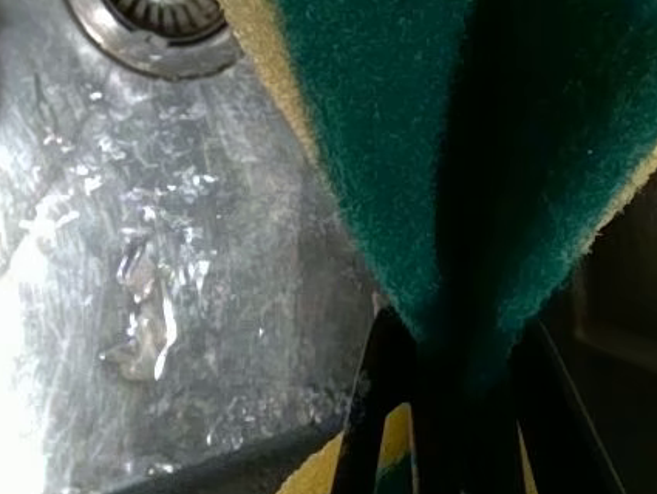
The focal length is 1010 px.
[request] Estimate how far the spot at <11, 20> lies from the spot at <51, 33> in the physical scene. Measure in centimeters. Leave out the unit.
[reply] 1.9
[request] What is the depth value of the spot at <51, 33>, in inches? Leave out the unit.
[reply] 19.5
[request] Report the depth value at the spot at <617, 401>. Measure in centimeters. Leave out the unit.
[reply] 57.8
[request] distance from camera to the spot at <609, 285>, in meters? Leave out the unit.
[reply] 0.638
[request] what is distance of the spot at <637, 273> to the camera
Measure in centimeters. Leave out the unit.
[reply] 61.5
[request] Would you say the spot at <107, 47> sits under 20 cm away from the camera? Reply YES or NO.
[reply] NO.
